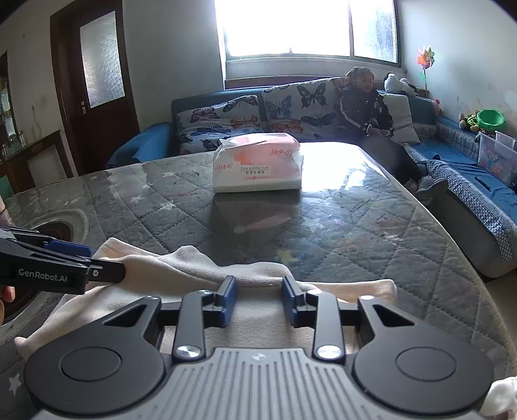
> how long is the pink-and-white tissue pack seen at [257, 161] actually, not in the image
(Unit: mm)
Physically, the pink-and-white tissue pack seen at [257, 161] is about 119 mm in length.
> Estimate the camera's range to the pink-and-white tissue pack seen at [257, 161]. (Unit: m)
Along the camera's viewing axis, the pink-and-white tissue pack seen at [257, 161] is 0.306 m out.
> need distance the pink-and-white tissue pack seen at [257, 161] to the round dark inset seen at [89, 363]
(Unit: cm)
Measured in 3D, the distance from the pink-and-white tissue pack seen at [257, 161] to the round dark inset seen at [89, 363] is 29.2 cm.
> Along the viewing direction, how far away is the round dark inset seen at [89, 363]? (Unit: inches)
The estimated depth of the round dark inset seen at [89, 363] from the camera is 1.7 in.
